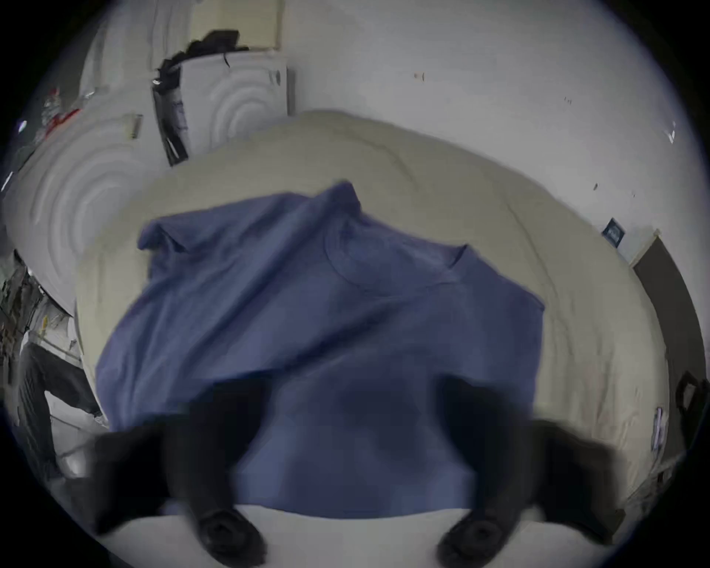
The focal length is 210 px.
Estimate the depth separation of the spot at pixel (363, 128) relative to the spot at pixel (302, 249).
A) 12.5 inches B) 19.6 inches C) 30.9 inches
A) 12.5 inches
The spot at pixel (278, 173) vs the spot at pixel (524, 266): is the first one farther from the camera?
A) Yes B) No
A) Yes
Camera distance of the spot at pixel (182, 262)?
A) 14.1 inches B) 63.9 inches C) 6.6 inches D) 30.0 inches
C) 6.6 inches
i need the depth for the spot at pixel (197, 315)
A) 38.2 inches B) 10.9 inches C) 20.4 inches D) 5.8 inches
D) 5.8 inches
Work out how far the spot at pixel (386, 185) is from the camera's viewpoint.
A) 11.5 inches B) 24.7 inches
A) 11.5 inches
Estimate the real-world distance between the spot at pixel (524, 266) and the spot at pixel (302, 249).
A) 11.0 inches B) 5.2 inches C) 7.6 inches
A) 11.0 inches
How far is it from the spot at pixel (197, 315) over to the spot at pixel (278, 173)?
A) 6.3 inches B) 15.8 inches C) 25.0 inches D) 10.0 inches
D) 10.0 inches
